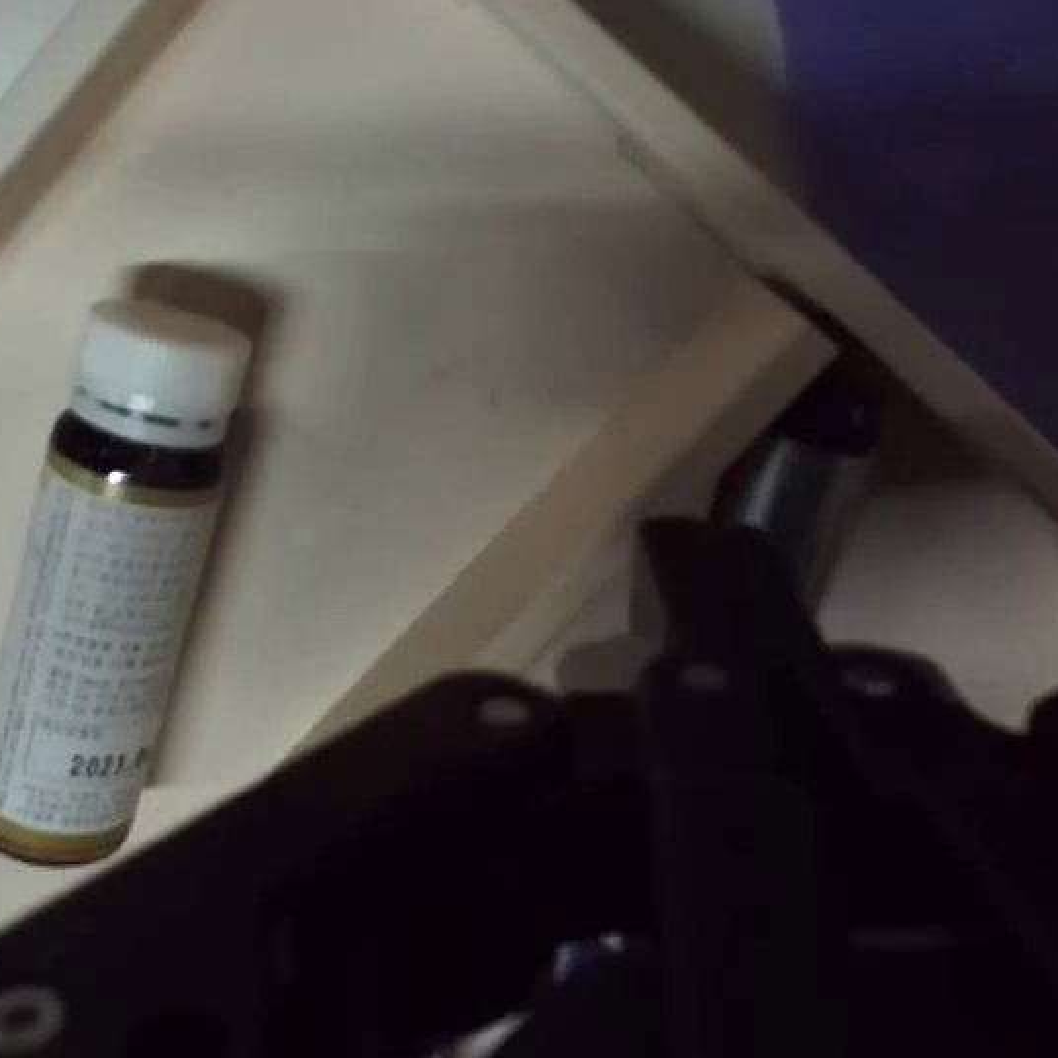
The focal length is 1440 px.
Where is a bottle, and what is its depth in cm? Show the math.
Location: (132, 482)
Endpoints: (41, 861), (173, 308)
Span in pixels = sqrt((173 - 41)^2 + (861 - 308)^2) = 569 px
Real span: about 7.9 cm
Distance from the camera = focal length * real span / span in pixels = 1440 * 7.9 / 569 = 20.0 cm
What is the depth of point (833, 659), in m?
0.133
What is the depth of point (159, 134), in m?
0.193
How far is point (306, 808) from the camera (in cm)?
10.7
